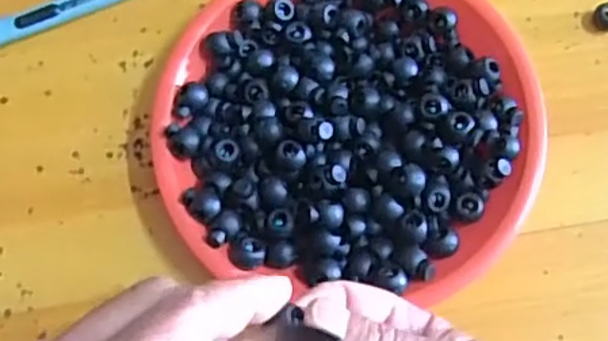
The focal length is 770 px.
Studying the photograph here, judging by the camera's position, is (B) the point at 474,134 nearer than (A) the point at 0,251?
Yes

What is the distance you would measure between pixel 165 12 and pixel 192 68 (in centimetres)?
5.4

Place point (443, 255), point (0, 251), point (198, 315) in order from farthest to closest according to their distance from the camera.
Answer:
point (0, 251) > point (443, 255) > point (198, 315)

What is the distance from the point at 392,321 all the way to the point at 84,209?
19.1cm

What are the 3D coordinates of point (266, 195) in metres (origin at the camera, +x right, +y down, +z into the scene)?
(-0.018, 0.012, 0.381)

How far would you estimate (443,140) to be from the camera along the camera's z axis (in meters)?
0.381

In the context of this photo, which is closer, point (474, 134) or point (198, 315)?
point (198, 315)

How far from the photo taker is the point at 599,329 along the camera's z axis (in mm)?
380

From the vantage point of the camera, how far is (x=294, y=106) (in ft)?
1.306

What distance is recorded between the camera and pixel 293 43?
16.08 inches

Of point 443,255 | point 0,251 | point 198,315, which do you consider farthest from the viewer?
point 0,251

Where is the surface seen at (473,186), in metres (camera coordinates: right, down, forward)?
(0.086, 0.008, 0.386)

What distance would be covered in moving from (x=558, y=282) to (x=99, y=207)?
24.2 centimetres

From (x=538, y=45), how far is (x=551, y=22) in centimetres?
1.7

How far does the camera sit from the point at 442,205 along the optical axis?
0.382 m

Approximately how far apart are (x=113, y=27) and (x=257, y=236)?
0.157 meters

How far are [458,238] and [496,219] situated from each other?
0.072 ft

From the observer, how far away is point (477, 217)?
380 millimetres

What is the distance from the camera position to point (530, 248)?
15.51 inches

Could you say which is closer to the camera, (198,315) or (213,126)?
(198,315)

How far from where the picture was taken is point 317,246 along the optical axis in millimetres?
380

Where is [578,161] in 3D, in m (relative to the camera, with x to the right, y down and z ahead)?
(0.148, -0.005, 0.406)

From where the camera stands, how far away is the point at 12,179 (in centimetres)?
42.3
